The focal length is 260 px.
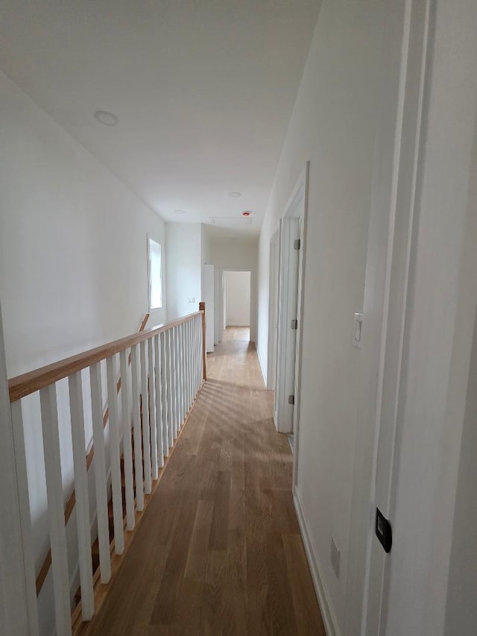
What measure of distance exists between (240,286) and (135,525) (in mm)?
8360

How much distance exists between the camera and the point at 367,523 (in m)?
0.48

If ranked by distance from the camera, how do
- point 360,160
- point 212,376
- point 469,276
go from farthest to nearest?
point 212,376, point 360,160, point 469,276

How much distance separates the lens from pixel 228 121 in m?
2.08

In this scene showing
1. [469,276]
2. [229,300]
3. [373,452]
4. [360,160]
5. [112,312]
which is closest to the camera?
[469,276]

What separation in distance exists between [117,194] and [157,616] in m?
3.68

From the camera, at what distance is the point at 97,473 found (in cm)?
112

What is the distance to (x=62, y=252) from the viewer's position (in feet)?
7.36

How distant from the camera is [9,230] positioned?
1717 mm

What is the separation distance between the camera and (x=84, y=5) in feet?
4.11

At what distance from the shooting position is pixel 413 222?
0.38 m

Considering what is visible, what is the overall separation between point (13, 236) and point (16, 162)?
50 cm

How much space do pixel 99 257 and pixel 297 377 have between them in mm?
2470

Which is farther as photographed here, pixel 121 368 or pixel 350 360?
pixel 121 368

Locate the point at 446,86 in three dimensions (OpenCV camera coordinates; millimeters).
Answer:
(259, -289, 327)

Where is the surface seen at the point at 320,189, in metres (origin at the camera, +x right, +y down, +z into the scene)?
(0.38, -0.60, 1.22)

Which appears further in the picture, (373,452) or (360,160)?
(360,160)

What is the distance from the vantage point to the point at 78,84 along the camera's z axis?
5.62ft

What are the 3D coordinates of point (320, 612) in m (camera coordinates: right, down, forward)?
(0.34, 1.21, 1.08)

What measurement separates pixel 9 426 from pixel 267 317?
3.37m

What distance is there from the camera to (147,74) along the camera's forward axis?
1626 millimetres

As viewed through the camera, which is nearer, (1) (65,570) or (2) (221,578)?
(1) (65,570)

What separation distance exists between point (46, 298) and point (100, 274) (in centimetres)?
89
